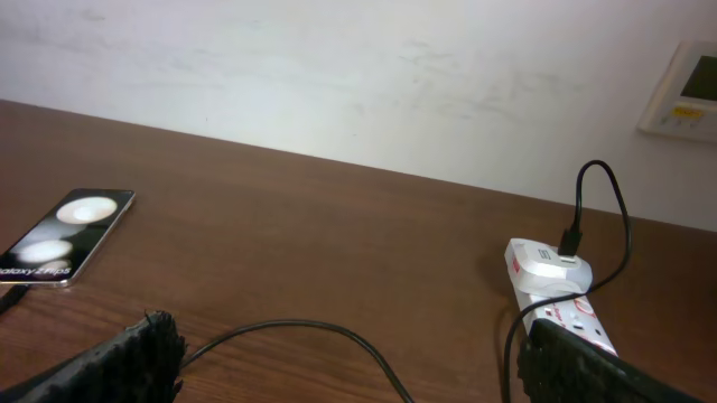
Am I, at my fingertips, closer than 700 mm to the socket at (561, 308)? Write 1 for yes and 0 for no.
1
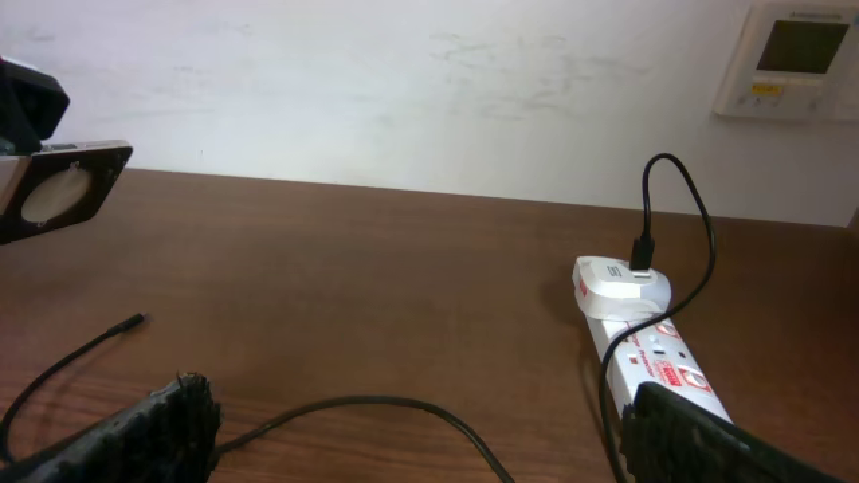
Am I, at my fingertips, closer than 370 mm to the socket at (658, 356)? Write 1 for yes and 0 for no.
1
